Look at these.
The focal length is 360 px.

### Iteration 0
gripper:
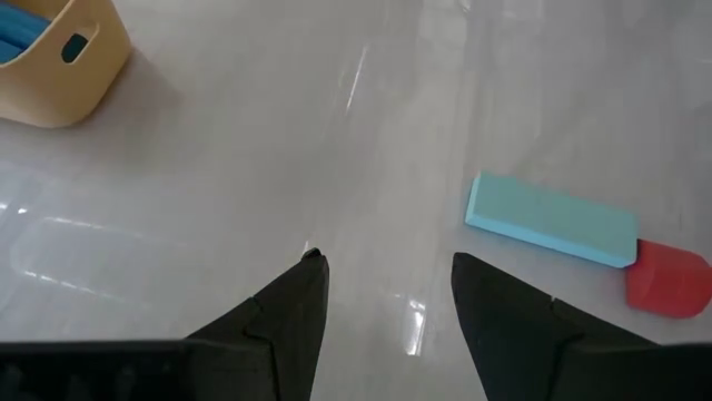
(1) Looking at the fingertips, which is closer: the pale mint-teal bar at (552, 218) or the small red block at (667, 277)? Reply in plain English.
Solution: For the pale mint-teal bar at (552, 218) versus the small red block at (667, 277), the item nearer the tool tip is the pale mint-teal bar.

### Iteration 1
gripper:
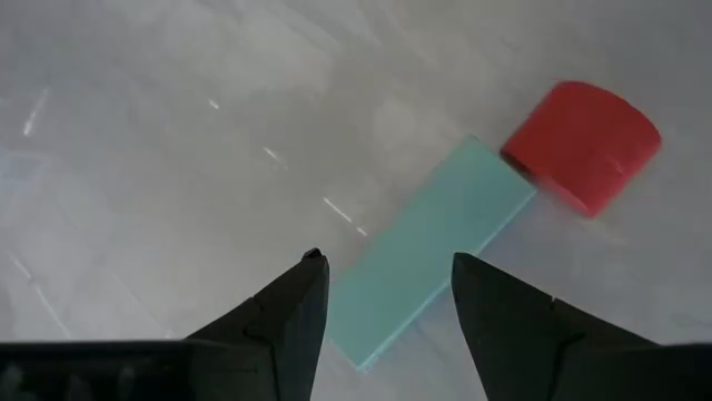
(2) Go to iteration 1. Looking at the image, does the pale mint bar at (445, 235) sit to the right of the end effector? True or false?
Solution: true
